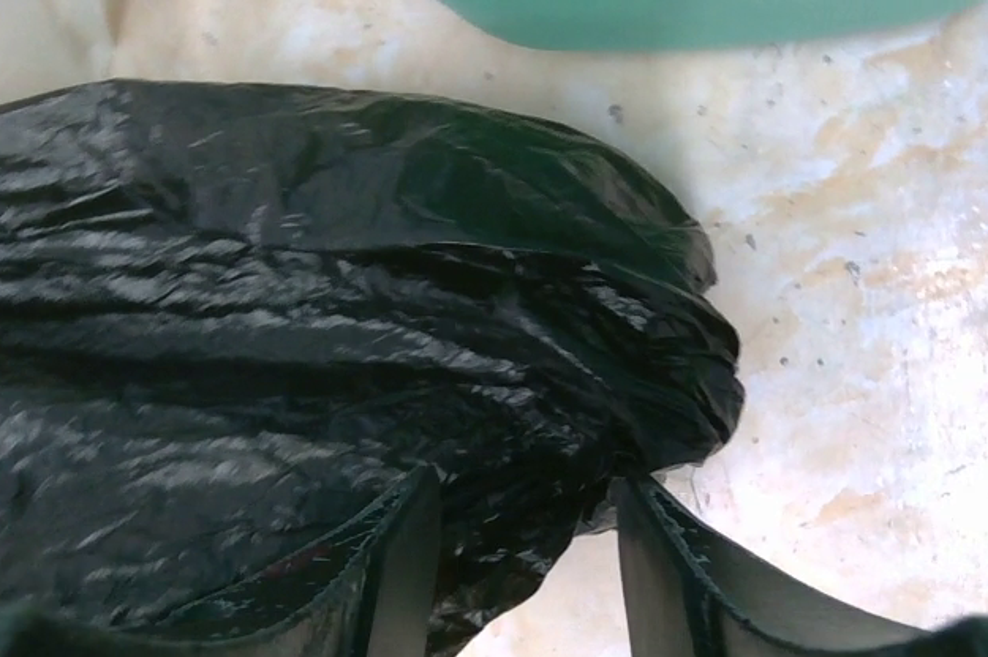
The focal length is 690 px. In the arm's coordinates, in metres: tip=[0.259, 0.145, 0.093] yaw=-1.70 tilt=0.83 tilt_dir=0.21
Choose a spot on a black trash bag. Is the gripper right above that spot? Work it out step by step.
Black trash bag: at (250, 296)
Going straight down, the gripper lands at: (552, 462)
Offset right in the image ≈ -0.079 m
Offset up in the image ≈ 0.040 m
Image right, in the arm's axes = (cos(yaw), sin(yaw)) = (cos(-1.70), sin(-1.70)) = (-0.129, -0.992)
Image up, in the arm's axes = (-sin(yaw), cos(yaw)) = (0.992, -0.129)
Move = offset right · image right + offset up · image up = -0.079 · (-0.129, -0.992) + 0.040 · (0.992, -0.129) = (0.050, 0.073) m
Target = tip + move = (0.259, 0.145) + (0.050, 0.073) = (0.309, 0.218) m
Length of the move = √(0.050² + 0.073²) = 0.088 m
Lined up (within 0.02 m)? 0.088 ≥ 0.02, so no
